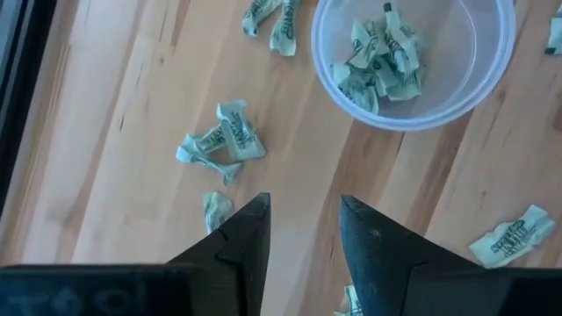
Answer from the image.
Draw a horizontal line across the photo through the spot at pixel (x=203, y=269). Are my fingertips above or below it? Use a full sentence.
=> The fingertips appear above the spot at pixel (x=203, y=269) in the photo.
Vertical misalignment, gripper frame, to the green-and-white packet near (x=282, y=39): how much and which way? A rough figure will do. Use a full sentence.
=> Looking through the wrist camera, the vertical separation between the gripper's forward line and the green-and-white packet near (x=282, y=39) is 7 centimetres up.
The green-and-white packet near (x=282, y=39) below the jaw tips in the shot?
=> No.
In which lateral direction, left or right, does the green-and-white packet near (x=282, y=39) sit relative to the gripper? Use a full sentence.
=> Compared with the jaws, the green-and-white packet near (x=282, y=39) is off to the left.
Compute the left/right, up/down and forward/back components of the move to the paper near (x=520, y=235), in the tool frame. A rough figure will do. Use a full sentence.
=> The hand-frame displacement from the fingertips to the paper near (x=520, y=235) is 18 centimetres to the right, 8 centimetres down and 9 centimetres forward.
